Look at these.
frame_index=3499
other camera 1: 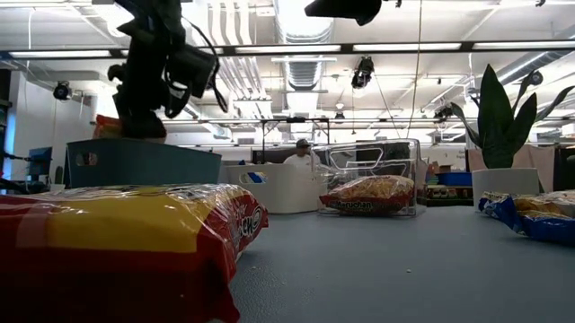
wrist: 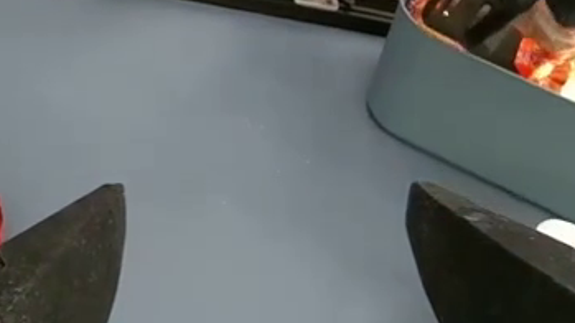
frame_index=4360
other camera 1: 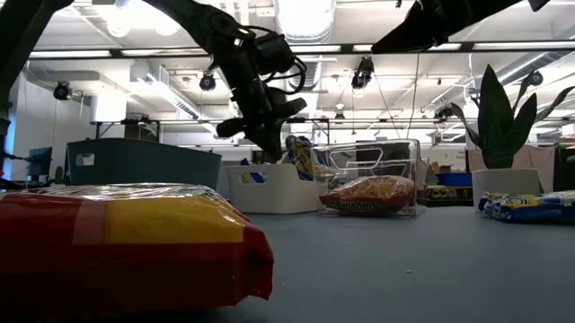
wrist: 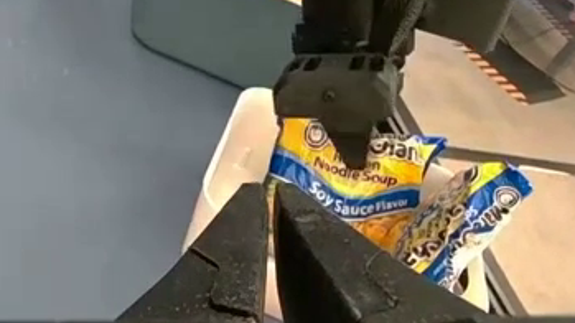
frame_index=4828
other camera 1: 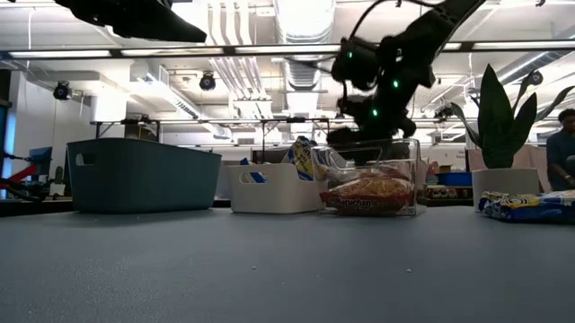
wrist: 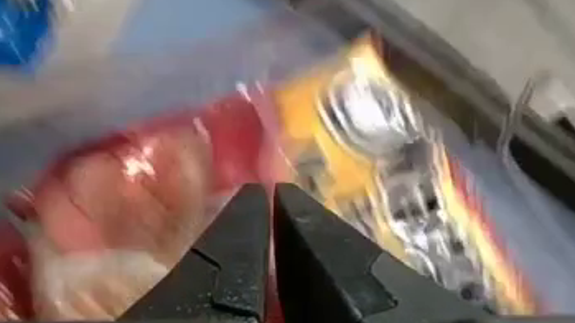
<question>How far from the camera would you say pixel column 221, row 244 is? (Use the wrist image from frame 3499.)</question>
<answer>~37.8 centimetres</answer>
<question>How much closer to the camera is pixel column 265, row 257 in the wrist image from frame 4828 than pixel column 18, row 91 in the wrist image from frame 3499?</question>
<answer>33.2 centimetres</answer>
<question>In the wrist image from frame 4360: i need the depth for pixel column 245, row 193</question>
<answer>~10.0 centimetres</answer>
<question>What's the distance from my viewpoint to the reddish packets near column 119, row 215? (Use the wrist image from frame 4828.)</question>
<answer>~11.2 centimetres</answer>
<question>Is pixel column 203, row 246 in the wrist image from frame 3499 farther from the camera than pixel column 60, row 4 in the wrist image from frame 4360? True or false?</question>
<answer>false</answer>
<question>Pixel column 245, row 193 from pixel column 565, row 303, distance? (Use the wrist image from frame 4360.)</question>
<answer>~200.8 centimetres</answer>
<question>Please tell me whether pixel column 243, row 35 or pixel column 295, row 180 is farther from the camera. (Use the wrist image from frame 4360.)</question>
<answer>pixel column 243, row 35</answer>
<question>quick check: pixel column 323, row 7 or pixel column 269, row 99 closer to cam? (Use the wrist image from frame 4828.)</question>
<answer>pixel column 269, row 99</answer>
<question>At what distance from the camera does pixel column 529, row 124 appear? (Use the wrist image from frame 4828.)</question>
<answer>~26.4 centimetres</answer>
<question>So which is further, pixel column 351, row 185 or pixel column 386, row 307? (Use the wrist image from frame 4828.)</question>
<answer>pixel column 351, row 185</answer>
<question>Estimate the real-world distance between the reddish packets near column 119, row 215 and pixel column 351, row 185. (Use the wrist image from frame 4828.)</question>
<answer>~5.1 centimetres</answer>
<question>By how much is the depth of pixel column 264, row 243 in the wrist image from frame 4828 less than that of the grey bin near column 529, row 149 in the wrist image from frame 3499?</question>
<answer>36.7 centimetres</answer>
